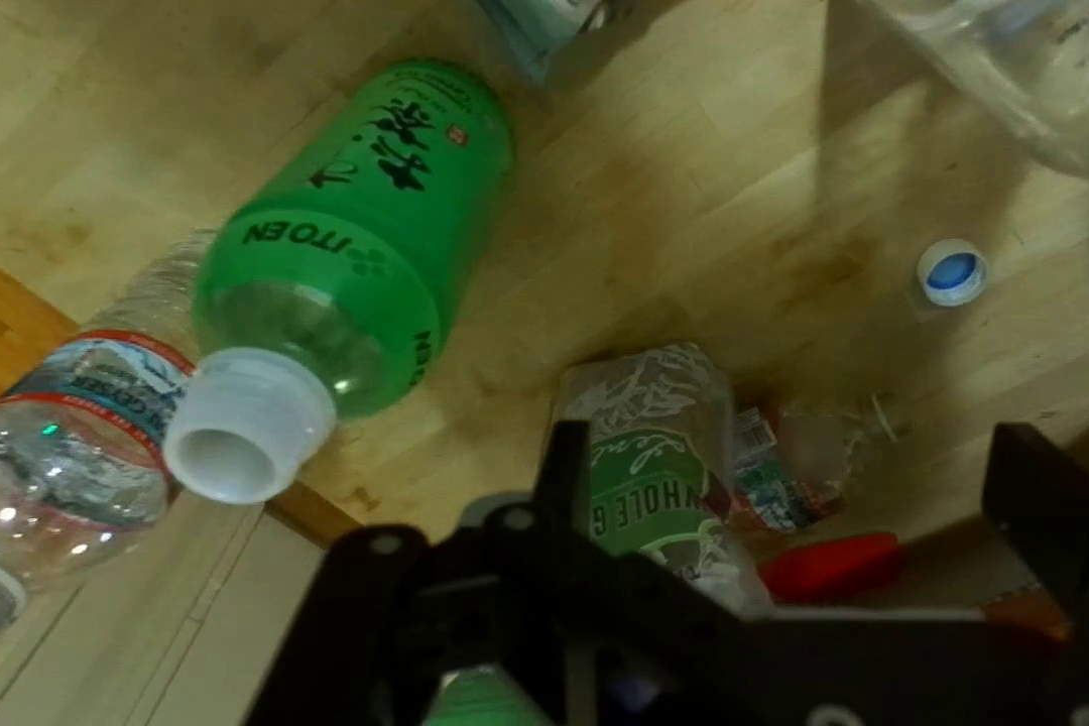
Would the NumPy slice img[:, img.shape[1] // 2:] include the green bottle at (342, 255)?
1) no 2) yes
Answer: 1
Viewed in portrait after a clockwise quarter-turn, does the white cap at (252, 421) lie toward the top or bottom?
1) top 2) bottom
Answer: 1
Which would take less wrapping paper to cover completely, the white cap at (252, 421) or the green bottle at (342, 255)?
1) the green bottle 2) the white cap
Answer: 2
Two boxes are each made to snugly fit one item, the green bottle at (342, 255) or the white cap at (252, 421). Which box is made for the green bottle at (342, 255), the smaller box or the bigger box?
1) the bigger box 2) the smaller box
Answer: 1
